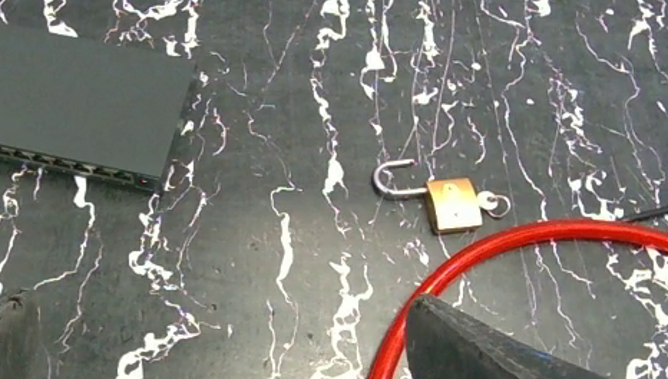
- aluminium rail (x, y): No aluminium rail in this image
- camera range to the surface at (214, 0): 50.7 cm
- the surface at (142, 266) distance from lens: 39.2 cm
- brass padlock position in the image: (453, 203)
